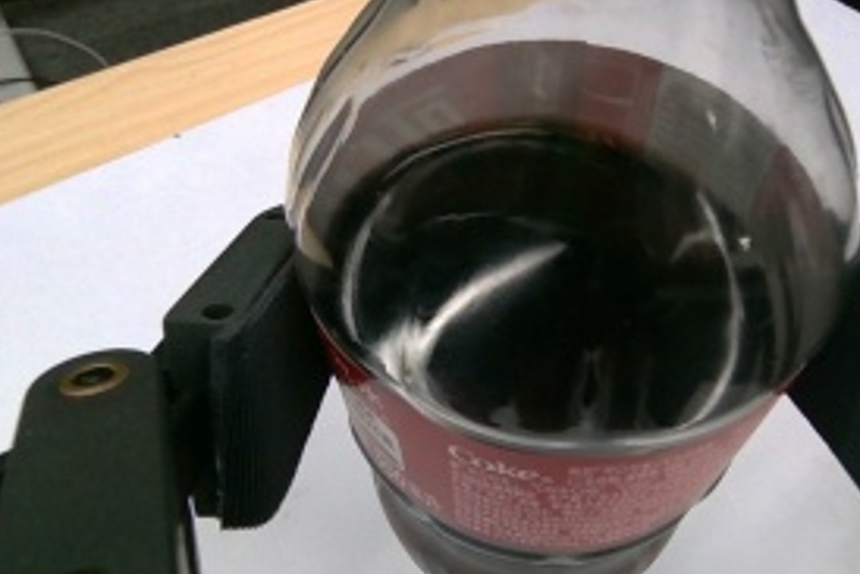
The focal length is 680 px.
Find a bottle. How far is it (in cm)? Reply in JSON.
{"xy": [575, 214], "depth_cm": 6.8}
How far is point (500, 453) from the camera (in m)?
0.07
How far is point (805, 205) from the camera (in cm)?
7.2
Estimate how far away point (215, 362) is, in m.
0.07
